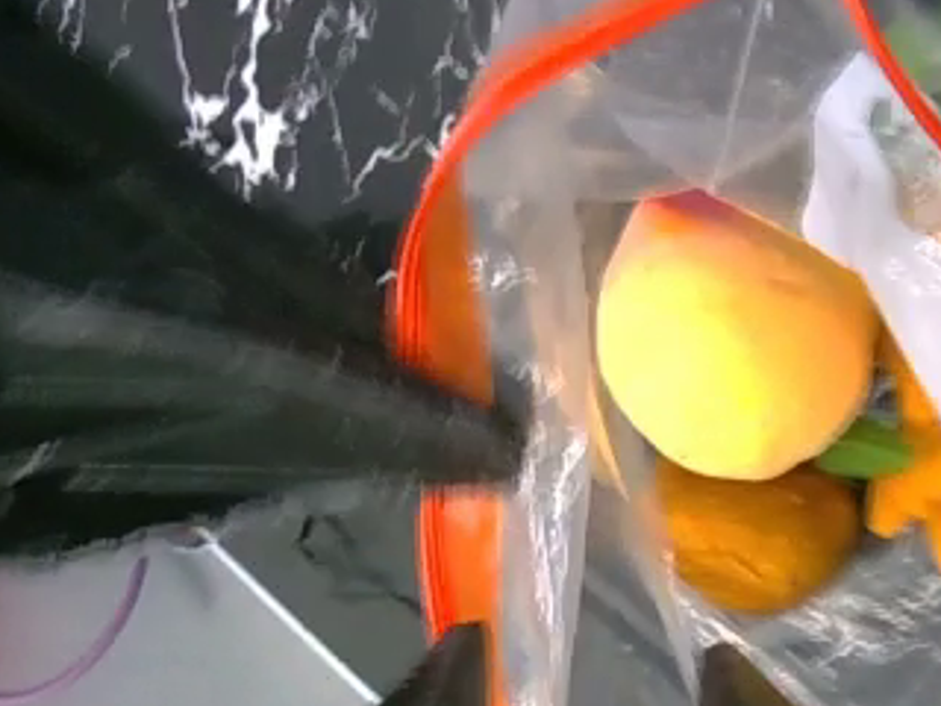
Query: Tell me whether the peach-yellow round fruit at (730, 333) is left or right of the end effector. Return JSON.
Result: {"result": "right"}
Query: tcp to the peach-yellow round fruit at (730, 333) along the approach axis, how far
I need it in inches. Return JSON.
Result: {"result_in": 5.5}
